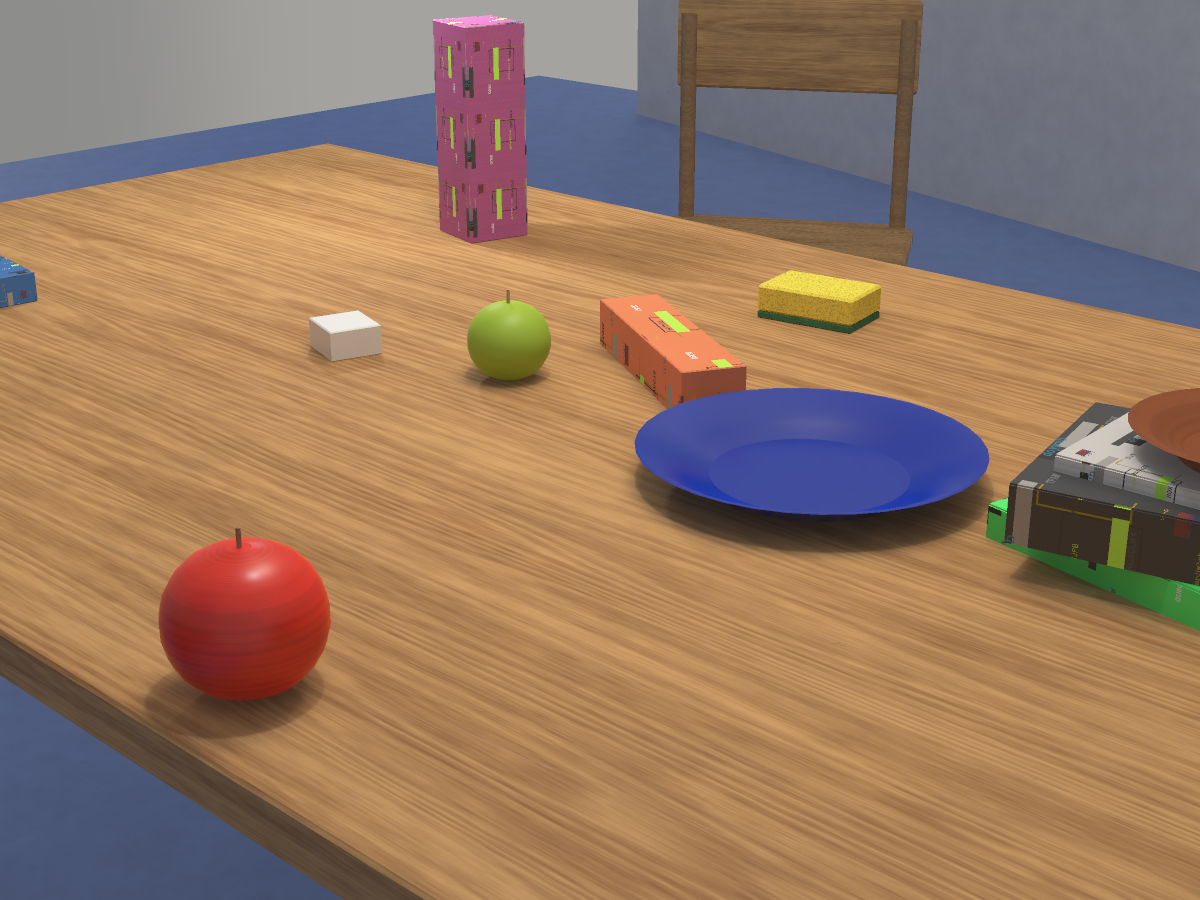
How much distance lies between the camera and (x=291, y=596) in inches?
31.74

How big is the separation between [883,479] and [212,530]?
41.3 cm

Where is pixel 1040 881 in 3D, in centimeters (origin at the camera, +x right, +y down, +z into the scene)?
(17.7, 17.4, 69.7)

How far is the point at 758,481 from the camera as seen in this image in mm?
1083

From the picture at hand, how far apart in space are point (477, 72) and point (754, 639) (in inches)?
33.89

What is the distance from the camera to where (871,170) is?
218.88 inches

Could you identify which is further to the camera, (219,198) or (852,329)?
(219,198)

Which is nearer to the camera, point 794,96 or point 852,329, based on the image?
point 852,329

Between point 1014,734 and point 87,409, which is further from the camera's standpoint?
point 87,409

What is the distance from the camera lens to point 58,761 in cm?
227.0

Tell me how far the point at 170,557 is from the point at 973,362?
2.088ft

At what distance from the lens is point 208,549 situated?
2.698 feet

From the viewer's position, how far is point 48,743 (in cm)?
231.2

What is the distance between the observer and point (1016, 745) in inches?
31.29

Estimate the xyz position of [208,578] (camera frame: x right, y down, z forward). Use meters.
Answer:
(-0.181, 0.060, 0.802)

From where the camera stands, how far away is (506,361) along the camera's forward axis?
1250 mm

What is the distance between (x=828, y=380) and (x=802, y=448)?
15.4 centimetres

